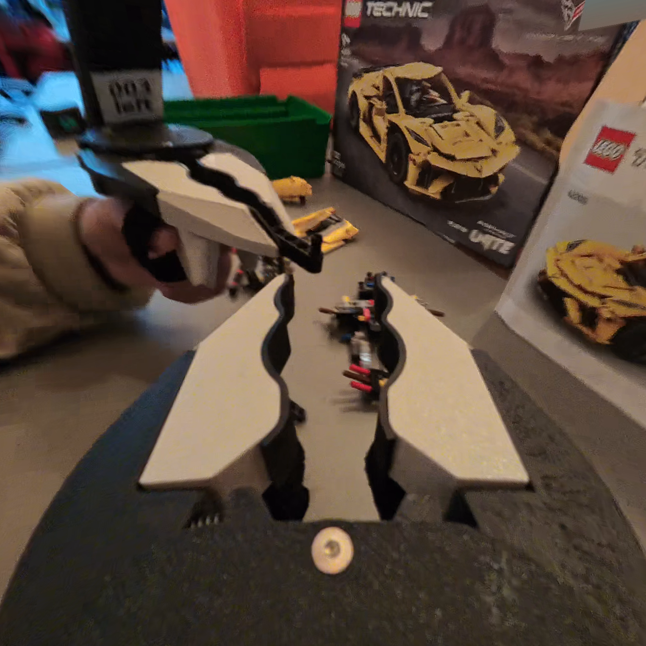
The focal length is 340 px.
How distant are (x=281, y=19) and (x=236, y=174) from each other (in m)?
0.649

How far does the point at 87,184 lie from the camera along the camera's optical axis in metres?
0.582

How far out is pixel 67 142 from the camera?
2.498 feet

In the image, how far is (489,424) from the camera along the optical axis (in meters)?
0.072

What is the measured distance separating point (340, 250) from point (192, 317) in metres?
0.200

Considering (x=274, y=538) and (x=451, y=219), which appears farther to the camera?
(x=451, y=219)

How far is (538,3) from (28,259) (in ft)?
1.596

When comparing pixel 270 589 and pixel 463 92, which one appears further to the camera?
pixel 463 92

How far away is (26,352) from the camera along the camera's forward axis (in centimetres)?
30.9

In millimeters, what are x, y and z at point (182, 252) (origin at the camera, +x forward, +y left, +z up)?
(197, 79, 40)

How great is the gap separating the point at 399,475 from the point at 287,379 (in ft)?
0.713

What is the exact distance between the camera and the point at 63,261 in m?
0.272

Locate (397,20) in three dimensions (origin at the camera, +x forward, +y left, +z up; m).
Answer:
(0.415, -0.094, 0.380)

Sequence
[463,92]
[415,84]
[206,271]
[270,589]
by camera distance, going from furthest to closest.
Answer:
[415,84] → [463,92] → [206,271] → [270,589]

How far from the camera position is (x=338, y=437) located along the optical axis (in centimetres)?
24.6

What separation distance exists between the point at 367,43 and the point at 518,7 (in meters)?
0.219

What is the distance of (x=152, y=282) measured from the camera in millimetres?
271

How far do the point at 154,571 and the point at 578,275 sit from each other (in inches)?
12.54

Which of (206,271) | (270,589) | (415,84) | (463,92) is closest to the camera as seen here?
(270,589)

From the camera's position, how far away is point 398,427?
0.237 ft

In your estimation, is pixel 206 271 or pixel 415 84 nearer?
pixel 206 271

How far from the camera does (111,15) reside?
0.587ft

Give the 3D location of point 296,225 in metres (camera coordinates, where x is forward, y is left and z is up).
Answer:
(0.482, 0.037, 0.138)
